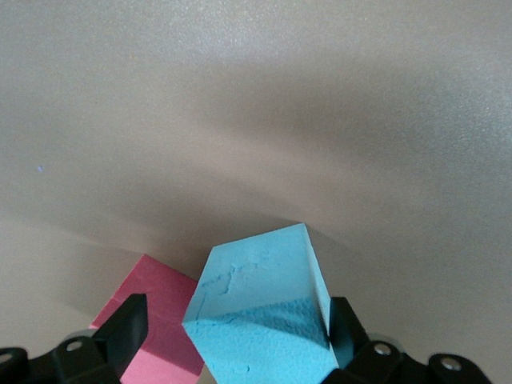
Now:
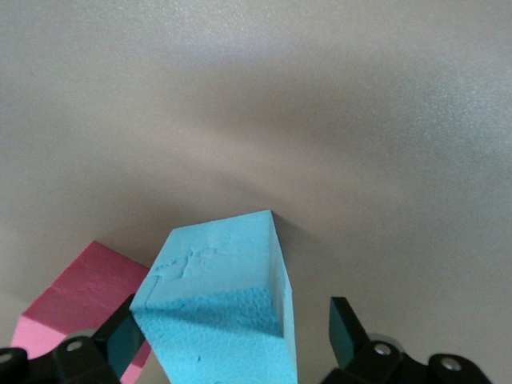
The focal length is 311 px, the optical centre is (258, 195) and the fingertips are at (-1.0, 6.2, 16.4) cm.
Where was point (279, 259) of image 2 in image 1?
[316, 270]
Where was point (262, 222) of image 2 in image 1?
[298, 235]
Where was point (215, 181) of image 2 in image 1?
[247, 193]
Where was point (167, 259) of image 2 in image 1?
[211, 276]
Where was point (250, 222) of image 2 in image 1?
[285, 237]
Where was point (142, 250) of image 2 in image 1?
[187, 262]
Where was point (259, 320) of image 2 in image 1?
[303, 330]
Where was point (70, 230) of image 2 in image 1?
[121, 243]
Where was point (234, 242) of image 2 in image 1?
[273, 256]
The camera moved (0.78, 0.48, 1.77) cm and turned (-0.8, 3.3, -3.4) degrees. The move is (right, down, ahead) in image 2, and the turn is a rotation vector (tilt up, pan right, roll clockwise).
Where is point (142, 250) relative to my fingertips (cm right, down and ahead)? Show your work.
Same point in image 1: (187, 262)
Lens distortion: small
Corrected for the turn = (187, 262) rotated by (0.8, -3.3, 3.4) degrees = (164, 254)
Disparity in x = 164 - 142 = 22 px
Pixels from centre = 164 - 258 = -94 px
Depth = (focal length × move right - pixels from centre × move ahead) / disparity = (311 × 0.78 - (-94) × 1.77) / 22 = (242.58 - (-166.38)) / 22 = 408.96 / 22 = 18.6 cm
Right of the camera = (x - centre x) × depth / focal length = (142 - 258) × 18.6 / 311 = -6.9 cm
Down from the camera = (y - centre y) × depth / focal length = (250 - 195) × 18.6 / 311 = 3.3 cm
Offset = (right, down, depth) - fingertips = (-6.9, 3.3, 18.6) - (-1.0, 6.2, 16.4) = (-5.9, -2.9, 2.2) cm
Between the fingers? no
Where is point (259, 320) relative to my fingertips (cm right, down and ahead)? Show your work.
Same point in image 1: (303, 330)
Lens distortion: small
Corrected for the turn = (303, 330) rotated by (0.8, -3.3, 3.4) degrees = (277, 326)
Disparity in x = 277 - 259 = 18 px
Pixels from centre = 277 - 258 = 19 px
Depth = (focal length × move right - pixels from centre × move ahead) / disparity = (311 × 0.78 - 19 × 1.77) / 18 = (242.58 - 33.63) / 18 = 208.95 / 18 = 11.6 cm
Right of the camera = (x - centre x) × depth / focal length = (259 - 258) × 11.6 / 311 = 0.0 cm
Down from the camera = (y - centre y) × depth / focal length = (320 - 195) × 11.6 / 311 = 4.7 cm
Offset = (right, down, depth) - fingertips = (0.0, 4.7, 11.6) - (-1.0, 6.2, 16.4) = (1.0, -1.5, -4.8) cm
Between the fingers? no
